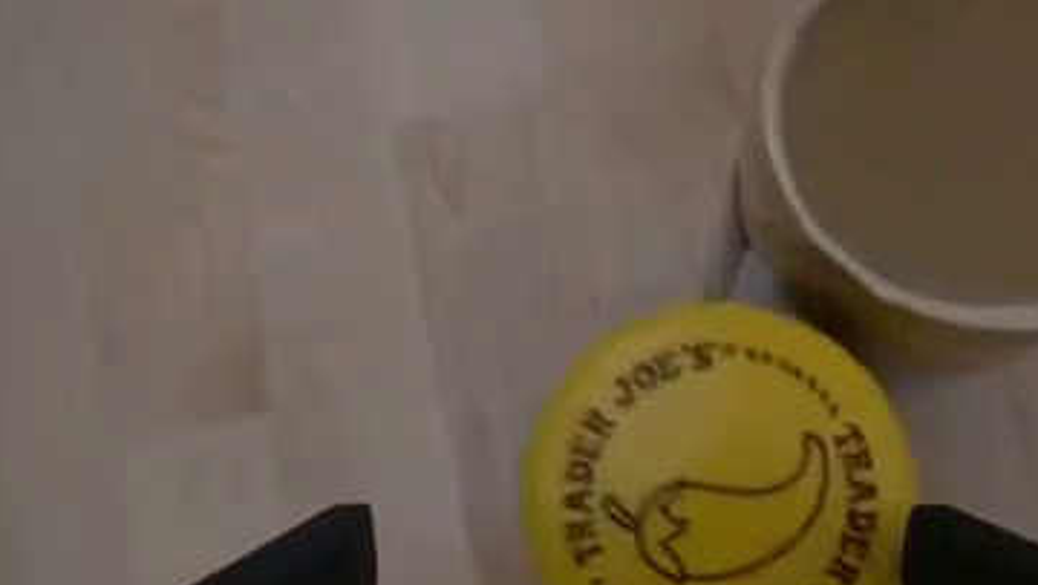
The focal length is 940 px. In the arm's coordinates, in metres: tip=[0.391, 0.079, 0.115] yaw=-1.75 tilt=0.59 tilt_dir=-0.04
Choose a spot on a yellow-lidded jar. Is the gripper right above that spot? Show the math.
Yellow-lidded jar: pixel (716, 494)
Spot straight below the gripper: (642, 543)
Offset right in the image ≈ 0.009 m
Offset up in the image ≈ 0.006 m
Image right, in the arm's axes = (cos(yaw), sin(yaw)) = (cos(-1.75), sin(-1.75)) = (-0.178, -0.984)
Image up, in the arm's axes = (-sin(yaw), cos(yaw)) = (0.984, -0.178)
Move = offset right × image right + offset up × image up = 0.009 × (-0.178, -0.984) + 0.006 × (0.984, -0.178) = (0.004, -0.010) m
Goal = tip + move = (0.391, 0.079) + (0.004, -0.010) = (0.395, 0.069) m
Length of the move = √(0.004² + (-0.010)²) = 0.011 m
Lined up (within 0.02 m)? 0.011 < 0.02, so yes
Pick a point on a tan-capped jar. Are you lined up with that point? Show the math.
Tan-capped jar: pixel (981, 134)
Spot straight below the gripper: (642, 543)
Offset right in the image ≈ 0.046 m
Offset up in the image ≈ 0.053 m
Image right, in the arm's axes = (cos(yaw), sin(yaw)) = (cos(-1.75), sin(-1.75)) = (-0.178, -0.984)
Image up, in the arm's axes = (-sin(yaw), cos(yaw)) = (0.984, -0.178)
Move = offset right × image right + offset up × image up = 0.046 × (-0.178, -0.984) + 0.053 × (0.984, -0.178) = (0.044, -0.055) m
Goal = tip + move = (0.391, 0.079) + (0.044, -0.055) = (0.435, 0.024) m
Length of the move = √(0.044² + (-0.055)²) = 0.070 m
Lined up (within 0.02 m)? 0.070 ≥ 0.02, so no
